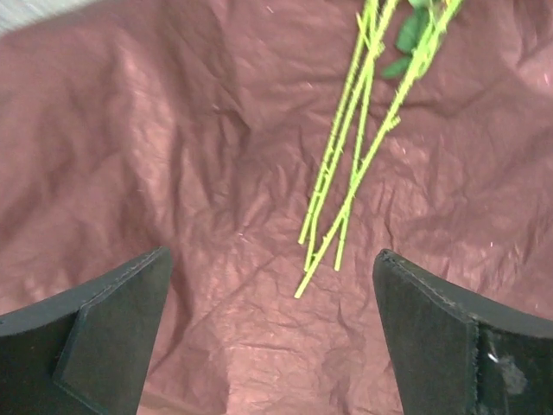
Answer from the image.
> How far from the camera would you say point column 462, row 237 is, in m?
0.338 m
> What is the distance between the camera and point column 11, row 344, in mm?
61 mm
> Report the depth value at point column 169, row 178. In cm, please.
30.5 cm
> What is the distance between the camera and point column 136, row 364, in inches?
4.6 in
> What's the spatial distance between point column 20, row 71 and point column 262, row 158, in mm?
189 mm
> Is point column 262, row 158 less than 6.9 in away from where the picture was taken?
no
